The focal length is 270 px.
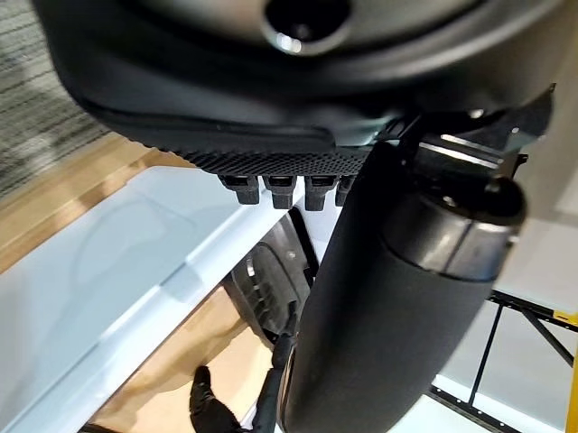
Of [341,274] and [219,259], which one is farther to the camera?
[219,259]

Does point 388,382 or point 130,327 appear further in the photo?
point 130,327

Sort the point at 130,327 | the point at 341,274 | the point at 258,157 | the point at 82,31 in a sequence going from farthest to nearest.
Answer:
the point at 130,327, the point at 258,157, the point at 341,274, the point at 82,31

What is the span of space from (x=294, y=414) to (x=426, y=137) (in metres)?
0.088

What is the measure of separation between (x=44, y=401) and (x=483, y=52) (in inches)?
9.89

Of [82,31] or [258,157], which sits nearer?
[82,31]

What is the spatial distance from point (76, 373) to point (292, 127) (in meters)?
0.211

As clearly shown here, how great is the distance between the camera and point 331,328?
6.7 cm

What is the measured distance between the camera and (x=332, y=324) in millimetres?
66

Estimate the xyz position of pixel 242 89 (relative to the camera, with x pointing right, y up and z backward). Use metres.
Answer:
(-0.010, 0.023, -0.046)

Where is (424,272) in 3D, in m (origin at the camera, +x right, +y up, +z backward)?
(0.023, -0.009, -0.052)

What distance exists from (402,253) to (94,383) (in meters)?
0.213

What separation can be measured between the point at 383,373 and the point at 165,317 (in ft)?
0.581

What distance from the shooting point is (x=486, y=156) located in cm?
5.2

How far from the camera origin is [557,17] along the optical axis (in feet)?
0.125

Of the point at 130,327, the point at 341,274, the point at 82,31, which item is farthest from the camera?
the point at 130,327

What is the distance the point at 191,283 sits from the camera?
208 millimetres

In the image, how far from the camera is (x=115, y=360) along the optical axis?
179 mm

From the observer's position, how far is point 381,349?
6.3 centimetres

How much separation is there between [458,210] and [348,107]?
26 millimetres

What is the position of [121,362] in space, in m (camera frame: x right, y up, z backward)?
(-0.118, -0.089, -0.181)

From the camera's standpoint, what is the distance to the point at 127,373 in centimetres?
18.2

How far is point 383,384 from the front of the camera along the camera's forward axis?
0.068 m
